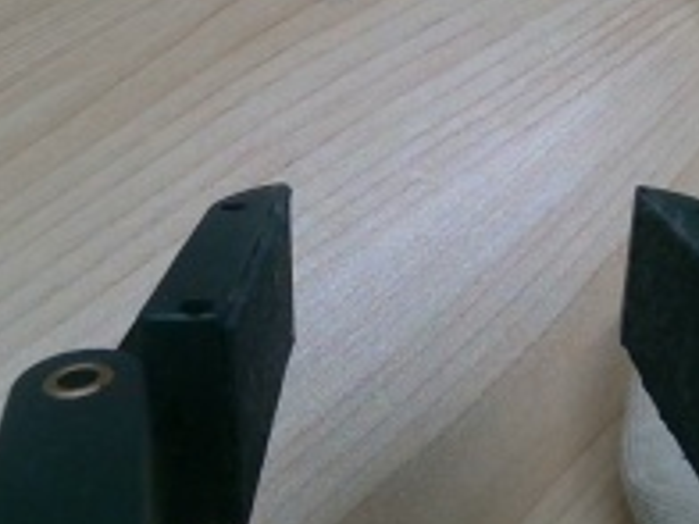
Looking at point (258, 155) and point (108, 443), what sits nearer the lens is point (108, 443).
Of point (137, 105) and point (376, 301), the camera is closer to point (376, 301).
The distance between the lens and point (201, 115) is 180 mm.
Taking depth into account, point (386, 365) and point (376, 301) are 14 mm apart.
The scene depth at point (386, 365) is 149 mm.
